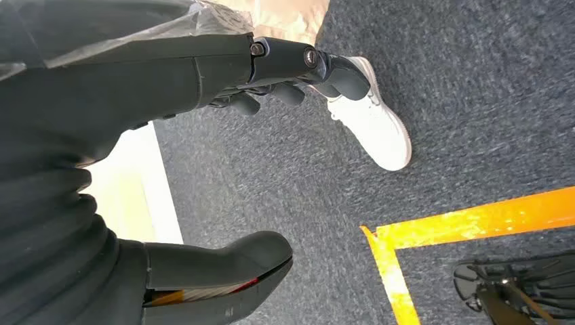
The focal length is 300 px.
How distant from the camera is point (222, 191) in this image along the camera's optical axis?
1.119 m

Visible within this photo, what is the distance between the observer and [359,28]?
0.667 metres

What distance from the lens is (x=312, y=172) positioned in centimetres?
82.0

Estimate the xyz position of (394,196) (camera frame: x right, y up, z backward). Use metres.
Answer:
(0.240, -0.070, -0.661)

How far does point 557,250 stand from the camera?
0.474 metres

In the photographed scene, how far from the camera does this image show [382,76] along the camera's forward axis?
643mm

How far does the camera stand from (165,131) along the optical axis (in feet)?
4.467

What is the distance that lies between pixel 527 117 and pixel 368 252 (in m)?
0.434

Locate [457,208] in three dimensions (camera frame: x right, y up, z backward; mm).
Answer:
(333, -86, -572)

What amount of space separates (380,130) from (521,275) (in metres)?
0.349

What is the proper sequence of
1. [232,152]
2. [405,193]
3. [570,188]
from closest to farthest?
1. [570,188]
2. [405,193]
3. [232,152]

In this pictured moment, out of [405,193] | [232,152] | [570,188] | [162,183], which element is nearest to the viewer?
[570,188]

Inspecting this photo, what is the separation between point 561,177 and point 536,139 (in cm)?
6.9

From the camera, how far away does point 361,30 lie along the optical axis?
2.181ft

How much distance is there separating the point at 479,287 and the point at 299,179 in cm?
49.1

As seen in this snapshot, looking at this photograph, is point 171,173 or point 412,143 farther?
point 171,173

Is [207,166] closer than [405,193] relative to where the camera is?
No

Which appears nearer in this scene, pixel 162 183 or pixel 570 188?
pixel 570 188

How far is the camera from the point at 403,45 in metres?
0.606

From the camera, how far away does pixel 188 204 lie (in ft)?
4.289

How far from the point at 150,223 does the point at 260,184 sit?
2.371 feet

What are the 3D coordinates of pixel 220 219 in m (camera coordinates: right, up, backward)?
(-0.261, -0.212, -1.148)

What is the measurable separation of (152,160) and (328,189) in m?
1.046
